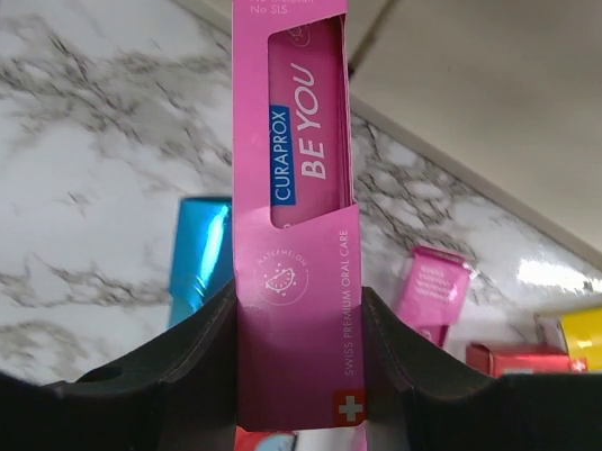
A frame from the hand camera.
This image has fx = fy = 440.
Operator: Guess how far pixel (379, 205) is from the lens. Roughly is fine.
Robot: The distance from the camera to pixel (379, 205) is 12 inches.
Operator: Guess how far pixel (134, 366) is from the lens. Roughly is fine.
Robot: The distance from the camera to pixel (134, 366) is 3 inches.
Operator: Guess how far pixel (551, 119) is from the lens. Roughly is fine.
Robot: The distance from the camera to pixel (551, 119) is 11 inches.
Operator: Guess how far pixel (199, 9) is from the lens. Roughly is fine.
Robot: The distance from the camera to pixel (199, 9) is 12 inches.
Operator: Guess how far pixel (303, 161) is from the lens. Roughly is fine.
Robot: The distance from the camera to pixel (303, 161) is 5 inches.
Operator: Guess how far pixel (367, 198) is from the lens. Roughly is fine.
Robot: The distance from the camera to pixel (367, 198) is 12 inches.
